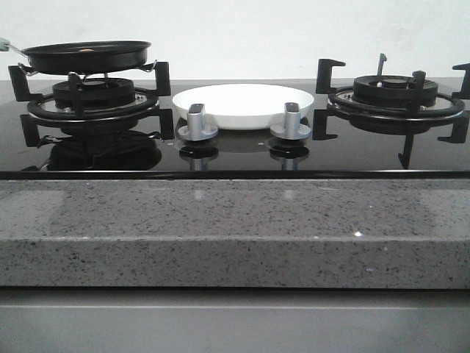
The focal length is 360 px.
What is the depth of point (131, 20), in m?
0.75
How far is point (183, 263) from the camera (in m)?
0.24
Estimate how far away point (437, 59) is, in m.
0.76
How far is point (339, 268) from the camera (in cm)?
23.9
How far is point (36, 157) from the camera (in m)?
0.87
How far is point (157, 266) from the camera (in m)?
0.24
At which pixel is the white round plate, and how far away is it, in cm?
(223, 101), 55.6 cm
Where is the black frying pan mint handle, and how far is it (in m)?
(73, 57), 0.440 m
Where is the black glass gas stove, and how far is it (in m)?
(140, 128), 0.835 m
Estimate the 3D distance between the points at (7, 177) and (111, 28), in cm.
54.1
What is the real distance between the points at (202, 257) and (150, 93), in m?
0.36
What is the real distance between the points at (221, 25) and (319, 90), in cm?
32.3
